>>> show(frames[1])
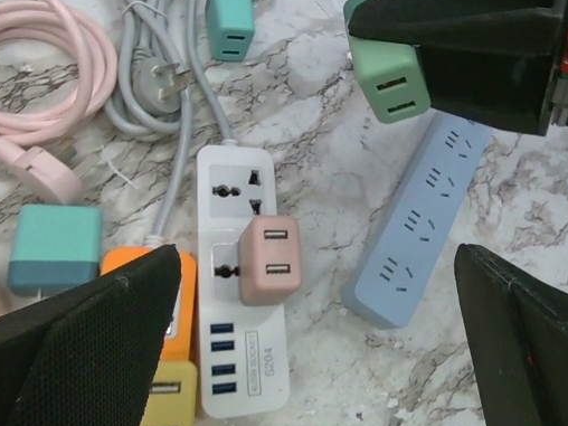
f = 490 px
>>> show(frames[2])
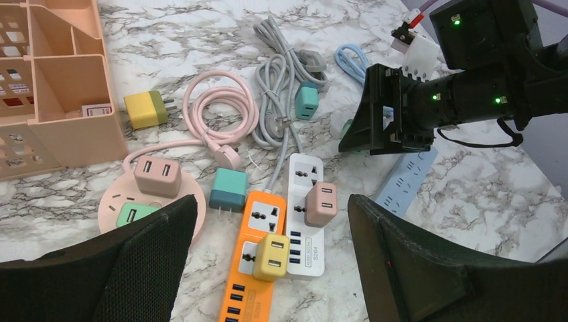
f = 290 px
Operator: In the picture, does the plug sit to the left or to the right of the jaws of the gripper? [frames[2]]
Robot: left
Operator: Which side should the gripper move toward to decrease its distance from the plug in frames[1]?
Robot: right
